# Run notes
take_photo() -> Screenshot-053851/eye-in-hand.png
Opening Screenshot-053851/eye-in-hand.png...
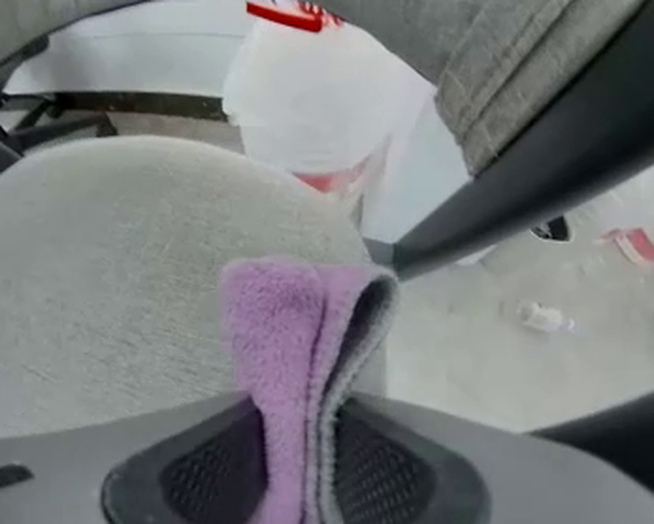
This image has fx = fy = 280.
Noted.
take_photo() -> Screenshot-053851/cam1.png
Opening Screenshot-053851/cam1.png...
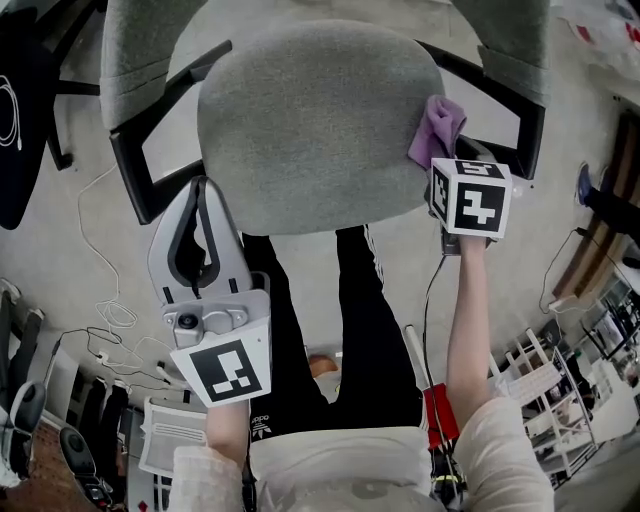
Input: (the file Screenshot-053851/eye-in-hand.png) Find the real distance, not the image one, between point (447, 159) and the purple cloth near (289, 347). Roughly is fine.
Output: 0.42 m
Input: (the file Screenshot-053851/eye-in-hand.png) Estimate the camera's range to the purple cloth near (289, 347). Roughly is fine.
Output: 0.09 m
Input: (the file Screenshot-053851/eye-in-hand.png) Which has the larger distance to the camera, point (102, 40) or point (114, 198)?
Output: Point (102, 40)
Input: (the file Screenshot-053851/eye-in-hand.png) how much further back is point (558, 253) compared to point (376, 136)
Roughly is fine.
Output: 0.16 m
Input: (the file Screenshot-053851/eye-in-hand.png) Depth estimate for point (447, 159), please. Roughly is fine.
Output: 0.42 m
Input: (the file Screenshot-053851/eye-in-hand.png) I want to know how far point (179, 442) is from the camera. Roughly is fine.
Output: 0.06 m
